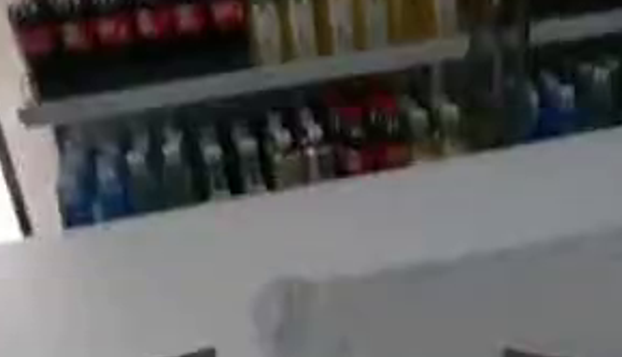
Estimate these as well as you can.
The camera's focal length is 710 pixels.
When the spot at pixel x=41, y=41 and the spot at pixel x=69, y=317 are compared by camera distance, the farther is the spot at pixel x=41, y=41.
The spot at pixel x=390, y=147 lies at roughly 1.49 m from the camera.
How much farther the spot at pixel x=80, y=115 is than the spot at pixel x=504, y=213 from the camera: 0.77 m.
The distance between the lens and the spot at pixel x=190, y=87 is 1.35 m.
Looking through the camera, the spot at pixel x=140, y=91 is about 1.34 m away.
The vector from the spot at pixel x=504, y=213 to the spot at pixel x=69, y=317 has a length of 0.35 m.
